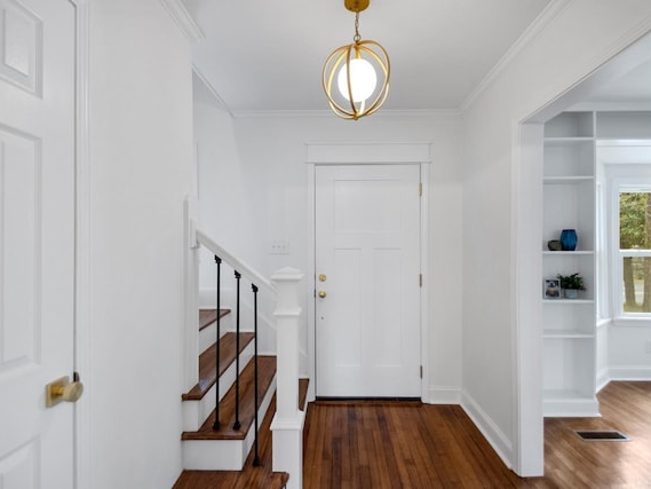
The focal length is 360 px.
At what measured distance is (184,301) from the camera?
1.83 m

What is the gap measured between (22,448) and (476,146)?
3.00 metres

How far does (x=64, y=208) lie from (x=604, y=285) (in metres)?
4.42

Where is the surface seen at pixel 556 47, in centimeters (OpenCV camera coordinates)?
(112, -96, 175)

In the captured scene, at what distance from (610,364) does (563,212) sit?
1.82m

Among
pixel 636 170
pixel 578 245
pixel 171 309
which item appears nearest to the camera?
pixel 171 309

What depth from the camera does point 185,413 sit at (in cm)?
179

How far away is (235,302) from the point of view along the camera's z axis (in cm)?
315

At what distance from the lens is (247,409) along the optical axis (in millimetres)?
2005

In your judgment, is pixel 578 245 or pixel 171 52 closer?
pixel 171 52

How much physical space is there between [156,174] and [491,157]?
2.14 metres

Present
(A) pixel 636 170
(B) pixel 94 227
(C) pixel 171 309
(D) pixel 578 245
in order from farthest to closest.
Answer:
(A) pixel 636 170, (D) pixel 578 245, (C) pixel 171 309, (B) pixel 94 227

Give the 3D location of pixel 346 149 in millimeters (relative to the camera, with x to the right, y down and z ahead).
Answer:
(178, -822, 3123)

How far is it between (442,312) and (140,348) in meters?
2.44

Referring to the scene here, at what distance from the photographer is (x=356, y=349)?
3121 millimetres

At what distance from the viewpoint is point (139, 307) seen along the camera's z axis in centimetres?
141

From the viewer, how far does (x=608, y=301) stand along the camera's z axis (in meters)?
3.63

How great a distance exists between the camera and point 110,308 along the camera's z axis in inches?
48.5

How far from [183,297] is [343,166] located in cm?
184

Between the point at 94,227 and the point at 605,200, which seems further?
the point at 605,200

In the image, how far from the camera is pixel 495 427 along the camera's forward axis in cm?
241

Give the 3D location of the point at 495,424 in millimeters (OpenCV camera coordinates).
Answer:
(1141, 1203, 2416)

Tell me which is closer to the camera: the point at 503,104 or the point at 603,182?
the point at 503,104
